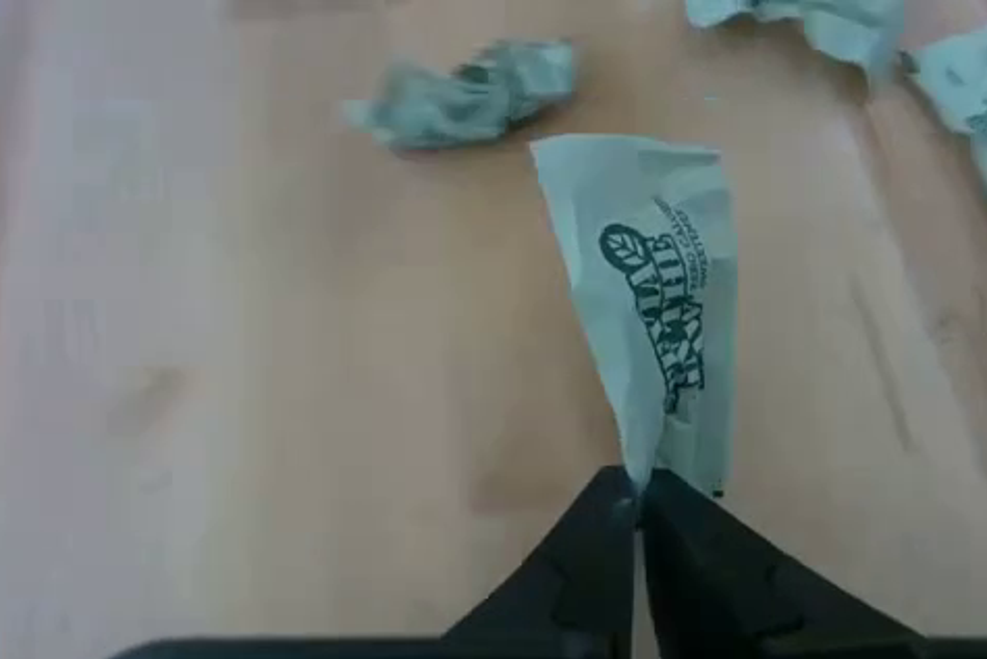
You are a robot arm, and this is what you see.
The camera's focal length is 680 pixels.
> Estimate the physical length of the packet from the picture.
a: 111 millimetres
b: 199 millimetres
c: 62 millimetres
d: 355 millimetres
c
> Tell me how far into the scene the packet sits, measured from the camera.
a: 178 millimetres
b: 39 millimetres
c: 108 millimetres
d: 65 millimetres
c
